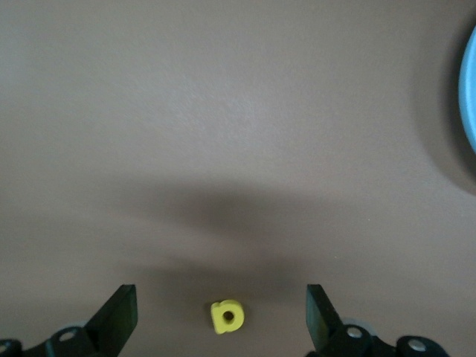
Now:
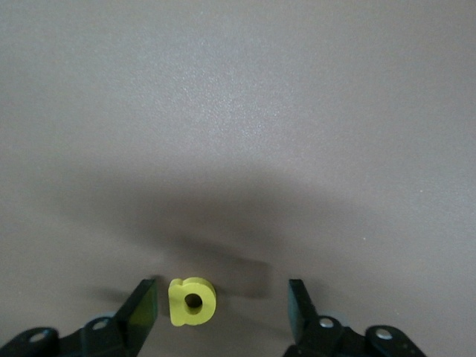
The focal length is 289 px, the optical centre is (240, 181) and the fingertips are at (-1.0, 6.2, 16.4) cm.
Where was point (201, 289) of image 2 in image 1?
[232, 307]
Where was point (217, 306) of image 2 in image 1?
[246, 315]
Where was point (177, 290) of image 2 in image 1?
[217, 310]
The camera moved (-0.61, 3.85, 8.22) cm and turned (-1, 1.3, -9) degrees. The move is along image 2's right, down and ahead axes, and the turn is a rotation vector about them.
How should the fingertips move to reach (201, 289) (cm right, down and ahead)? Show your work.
Match in image 1: (232, 307)
Lens distortion: small
Without the rotation = (232, 307) rotated by (1, -1.3, 9) degrees = (206, 298)
Shift in y = 298 - 289 = 9 px, too small to triangulate
Depth ≈ 15.9 cm
Right of the camera = (x - centre x) × depth / focal length = (201 - 240) × 15.9 / 289 = -2.1 cm
Down from the camera = (y - centre y) × depth / focal length = (289 - 181) × 15.9 / 289 = 5.9 cm
Offset = (right, down, depth) - fingertips = (-2.1, 5.9, 15.9) - (-1.0, 6.2, 16.4) = (-1.1, -0.3, -0.5) cm
Is that point where the fingertips would close? yes
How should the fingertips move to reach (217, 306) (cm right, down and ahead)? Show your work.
Match in image 1: (246, 315)
Lens distortion: small
Without the rotation = (246, 315) rotated by (1, -1.3, 9) degrees = (219, 308)
Shift in x = 219 - 217 = 2 px, too small to triangulate
Depth ≈ 16.6 cm
Right of the camera = (x - centre x) × depth / focal length = (217 - 240) × 16.6 / 289 = -1.3 cm
Down from the camera = (y - centre y) × depth / focal length = (306 - 181) × 16.6 / 289 = 7.2 cm
Offset = (right, down, depth) - fingertips = (-1.3, 7.2, 16.6) - (-1.0, 6.2, 16.4) = (-0.3, 1.0, 0.2) cm
Is that point where the fingertips would close? yes
